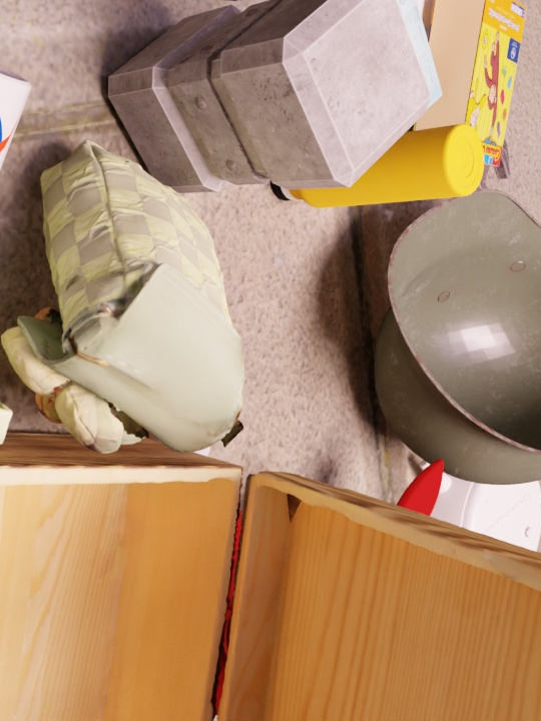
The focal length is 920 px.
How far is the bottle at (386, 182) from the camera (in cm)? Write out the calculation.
Opposite edges: (271, 188), (483, 156)
Actual size: about 14.1 cm
Size in pixels = sqrt((483 - 271)^2 + (188 - 156)^2) = 214 px
Distance from the camera = focal length * actual size / size in pixels = 920 * 14.1 / 214 = 60.6 cm
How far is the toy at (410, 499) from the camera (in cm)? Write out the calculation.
Opposite edges: (215, 677), (443, 463)
Actual size: about 21.3 cm
Size in pixels = sqrt((443 - 215)^2 + (677 - 463)^2) = 313 px
Distance from the camera = focal length * actual size / size in pixels = 920 * 21.3 / 313 = 62.6 cm
